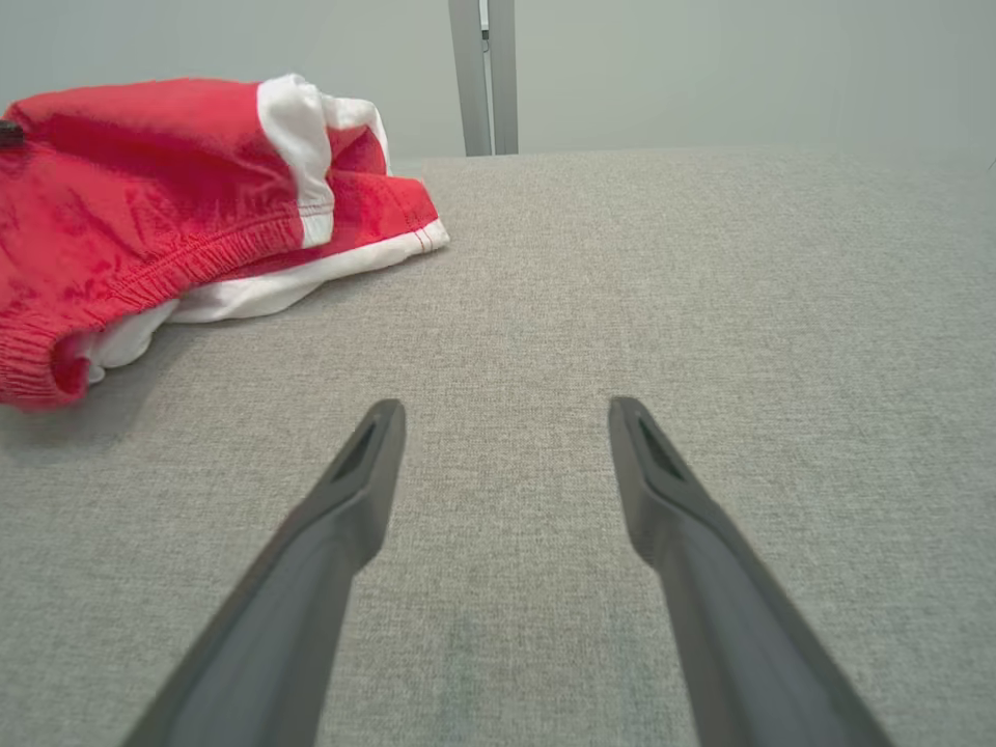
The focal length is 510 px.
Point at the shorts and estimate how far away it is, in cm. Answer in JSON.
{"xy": [113, 196], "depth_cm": 22.6}
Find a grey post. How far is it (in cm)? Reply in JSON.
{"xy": [478, 72], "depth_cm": 65.2}
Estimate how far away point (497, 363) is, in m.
0.225
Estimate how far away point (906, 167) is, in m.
0.358
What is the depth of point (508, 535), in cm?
17.2
